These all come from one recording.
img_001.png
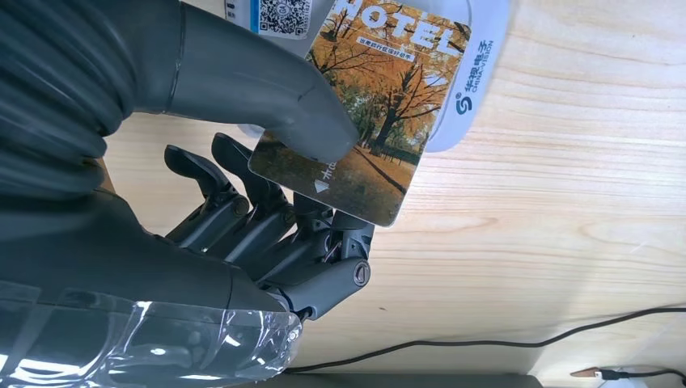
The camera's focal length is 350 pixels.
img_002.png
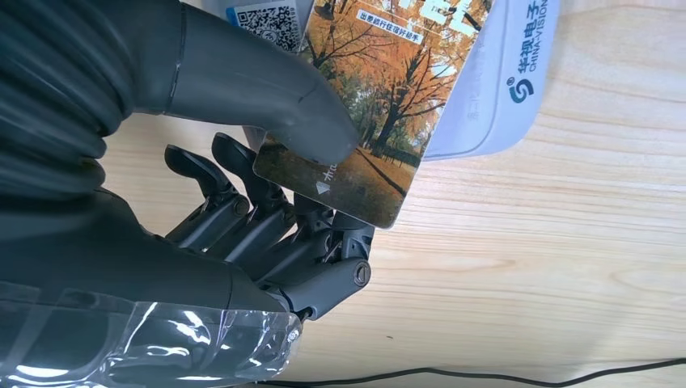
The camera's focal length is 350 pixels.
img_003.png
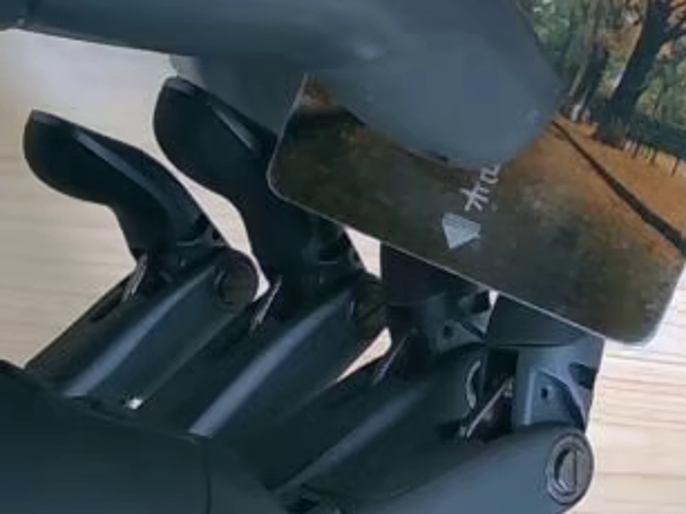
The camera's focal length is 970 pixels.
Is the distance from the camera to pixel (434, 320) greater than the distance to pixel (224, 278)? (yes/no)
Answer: no
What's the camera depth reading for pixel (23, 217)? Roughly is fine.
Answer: roughly 23 cm
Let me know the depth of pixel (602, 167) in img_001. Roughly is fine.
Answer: roughly 23 cm
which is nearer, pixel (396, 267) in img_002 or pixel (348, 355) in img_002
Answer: pixel (396, 267) in img_002
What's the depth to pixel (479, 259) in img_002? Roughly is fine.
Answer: roughly 23 cm
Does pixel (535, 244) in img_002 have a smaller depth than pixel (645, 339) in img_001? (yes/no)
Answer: yes
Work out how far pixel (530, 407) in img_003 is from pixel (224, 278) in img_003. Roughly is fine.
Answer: roughly 6 cm
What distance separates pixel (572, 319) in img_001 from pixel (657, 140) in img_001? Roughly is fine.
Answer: roughly 20 cm
